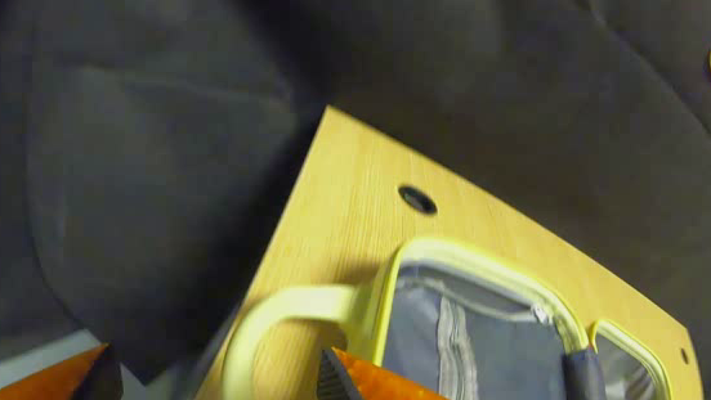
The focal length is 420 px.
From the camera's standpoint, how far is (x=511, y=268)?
13.11 inches

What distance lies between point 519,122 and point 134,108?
517mm

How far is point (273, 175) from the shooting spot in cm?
59.2

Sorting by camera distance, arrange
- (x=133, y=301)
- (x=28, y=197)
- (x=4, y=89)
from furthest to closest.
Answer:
(x=133, y=301), (x=28, y=197), (x=4, y=89)

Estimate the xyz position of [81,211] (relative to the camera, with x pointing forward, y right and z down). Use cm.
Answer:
(50.5, -39.6, 2.2)

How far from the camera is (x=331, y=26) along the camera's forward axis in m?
0.475

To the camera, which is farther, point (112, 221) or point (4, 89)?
point (112, 221)

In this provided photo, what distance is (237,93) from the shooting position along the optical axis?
504 mm

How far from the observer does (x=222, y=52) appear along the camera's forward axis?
1.536ft

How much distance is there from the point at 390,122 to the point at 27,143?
50.2cm

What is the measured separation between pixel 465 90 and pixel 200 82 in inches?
13.60

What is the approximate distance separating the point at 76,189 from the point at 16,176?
0.311 ft

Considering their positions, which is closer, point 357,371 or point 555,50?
point 357,371

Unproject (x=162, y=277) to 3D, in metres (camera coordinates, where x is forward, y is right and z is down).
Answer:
(0.626, -0.317, 0.152)

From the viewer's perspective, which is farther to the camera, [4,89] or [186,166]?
[186,166]

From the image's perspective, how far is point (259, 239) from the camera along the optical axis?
2.169ft

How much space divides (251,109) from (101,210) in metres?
0.281

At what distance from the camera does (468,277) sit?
0.314 m

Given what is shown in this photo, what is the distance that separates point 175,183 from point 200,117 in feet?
0.384

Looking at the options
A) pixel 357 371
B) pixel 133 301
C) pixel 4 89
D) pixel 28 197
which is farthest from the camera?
pixel 133 301

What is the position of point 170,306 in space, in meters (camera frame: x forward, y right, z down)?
(0.671, -0.325, 0.227)

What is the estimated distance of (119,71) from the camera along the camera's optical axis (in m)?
0.421

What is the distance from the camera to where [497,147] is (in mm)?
569
